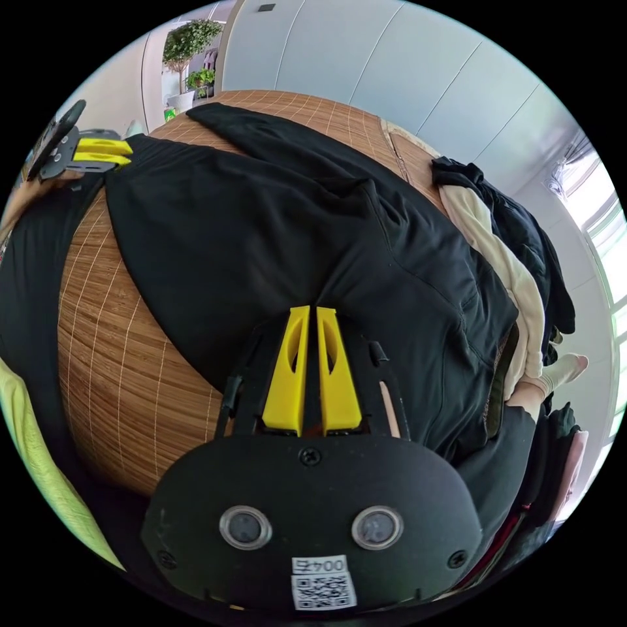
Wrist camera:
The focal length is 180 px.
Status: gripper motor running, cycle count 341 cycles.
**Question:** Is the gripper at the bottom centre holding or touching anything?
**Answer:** Its yellow fingers are right over the black cloth and may be touching it, but they don't clearly have anything gripped between them.

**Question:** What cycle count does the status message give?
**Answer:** The status message gives a cycle count of 341 cycles.

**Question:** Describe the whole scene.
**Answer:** A wide fisheye view shows a large black garment spread over a brown, wood-look surface with a grid of pale lines. Two grippers with yellow fingers are in view, one at the bottom centre and one at the left. More clothes lie on the right near a bare ankle and a light sock, with pale walls and a bright window behind.

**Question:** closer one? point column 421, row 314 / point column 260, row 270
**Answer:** point column 260, row 270

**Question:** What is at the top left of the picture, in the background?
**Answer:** A leafy green potted plant.

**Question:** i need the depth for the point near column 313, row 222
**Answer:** around 18.7 cm

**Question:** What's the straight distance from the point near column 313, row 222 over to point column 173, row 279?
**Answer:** around 15.9 cm

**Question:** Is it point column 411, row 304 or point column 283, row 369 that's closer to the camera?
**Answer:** point column 283, row 369

